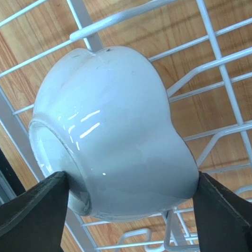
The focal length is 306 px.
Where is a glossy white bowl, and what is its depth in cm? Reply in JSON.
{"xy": [113, 136], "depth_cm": 11.8}
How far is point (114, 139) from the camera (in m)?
0.12
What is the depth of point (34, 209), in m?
0.10
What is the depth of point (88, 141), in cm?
11.9
